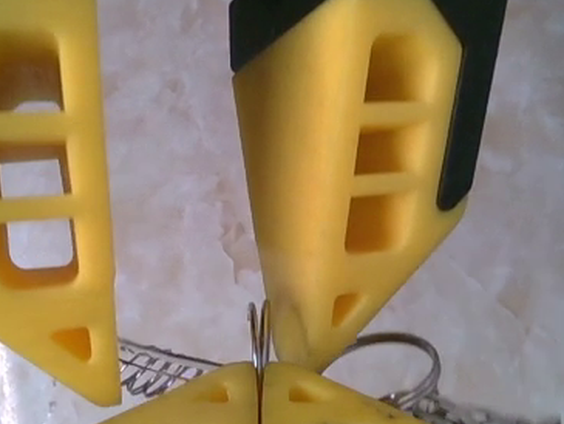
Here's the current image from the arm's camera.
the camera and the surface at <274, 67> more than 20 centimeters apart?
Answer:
No
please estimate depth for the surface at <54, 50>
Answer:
7.3 centimeters
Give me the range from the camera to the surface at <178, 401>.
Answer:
7.9 centimeters
